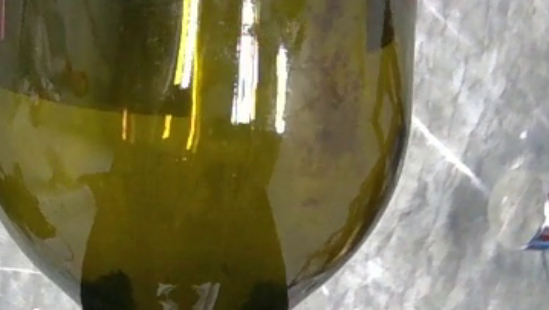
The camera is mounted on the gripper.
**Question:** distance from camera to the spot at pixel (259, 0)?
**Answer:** 8.6 centimetres.

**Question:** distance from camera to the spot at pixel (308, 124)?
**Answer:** 9.3 centimetres.

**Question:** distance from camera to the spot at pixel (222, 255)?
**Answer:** 9.3 centimetres.

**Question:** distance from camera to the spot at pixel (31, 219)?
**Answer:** 9.3 centimetres.

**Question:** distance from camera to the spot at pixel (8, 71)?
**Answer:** 8.9 centimetres.

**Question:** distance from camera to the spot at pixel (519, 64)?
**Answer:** 34.4 centimetres.

